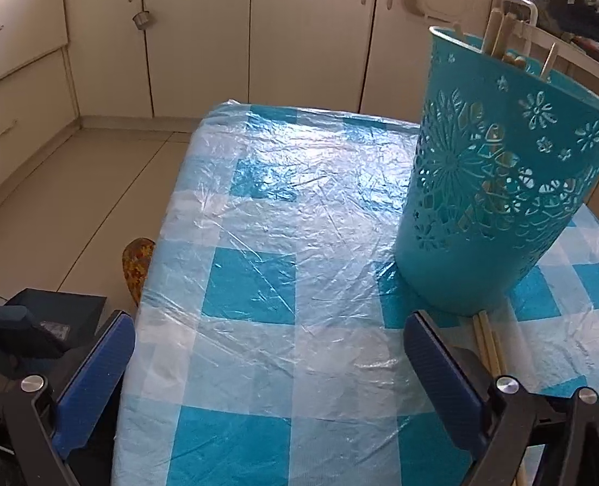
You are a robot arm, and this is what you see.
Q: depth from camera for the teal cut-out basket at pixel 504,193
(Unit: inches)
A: Measured from the camera, the teal cut-out basket at pixel 504,193 is 5.4 in away.
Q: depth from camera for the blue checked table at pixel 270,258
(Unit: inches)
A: Measured from the camera, the blue checked table at pixel 270,258 is 8.9 in away.
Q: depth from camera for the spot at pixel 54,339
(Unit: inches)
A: Measured from the camera, the spot at pixel 54,339 is 15.5 in away.
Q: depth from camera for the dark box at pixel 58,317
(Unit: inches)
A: Measured from the camera, the dark box at pixel 58,317 is 22.7 in away.
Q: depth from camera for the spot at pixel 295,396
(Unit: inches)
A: Measured from the camera, the spot at pixel 295,396 is 6.4 in away.
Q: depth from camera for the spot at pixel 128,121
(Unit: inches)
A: Measured from the camera, the spot at pixel 128,121 is 44.2 in away.
